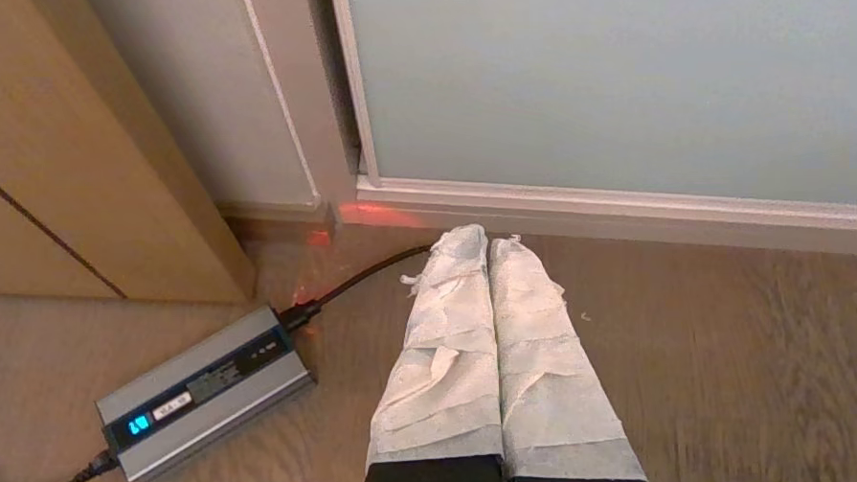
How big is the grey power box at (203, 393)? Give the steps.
Physical size ≈ 21.3 cm
Edge pixels: (111, 449), (292, 340)
Size in the image = √((292 - 111)² + (449 - 340)²) = 211 px
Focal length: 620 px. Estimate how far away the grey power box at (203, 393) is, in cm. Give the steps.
Depth = focal length · physical size / size in the image = 620 · 21.3 / 211 = 62.6 cm
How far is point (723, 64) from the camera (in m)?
0.54
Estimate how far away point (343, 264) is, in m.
0.78
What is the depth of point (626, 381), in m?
0.71
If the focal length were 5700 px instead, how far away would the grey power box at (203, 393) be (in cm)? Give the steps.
Depth = focal length · physical size / size in the image = 5700 · 21.3 / 211 = 575.4 cm
